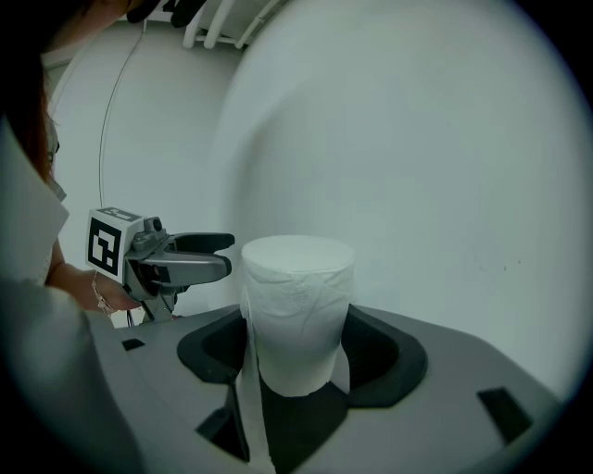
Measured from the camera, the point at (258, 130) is 20.5cm away.
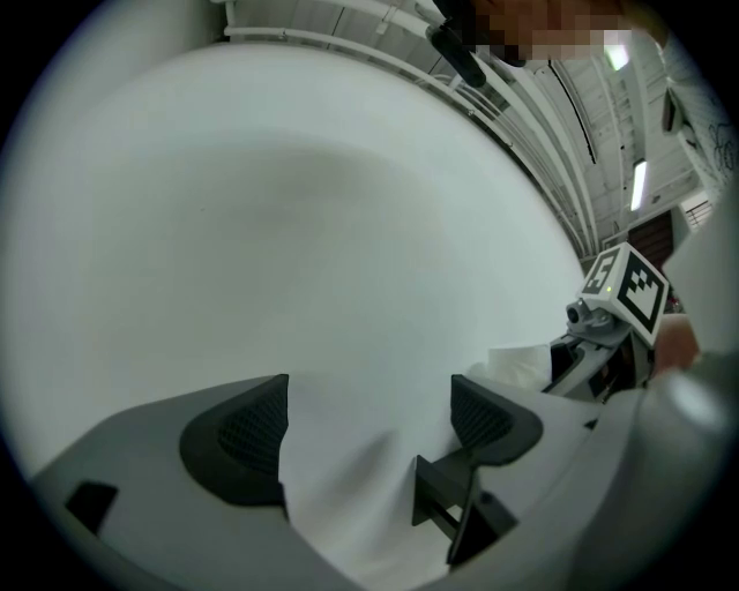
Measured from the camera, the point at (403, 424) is 12.1cm away.
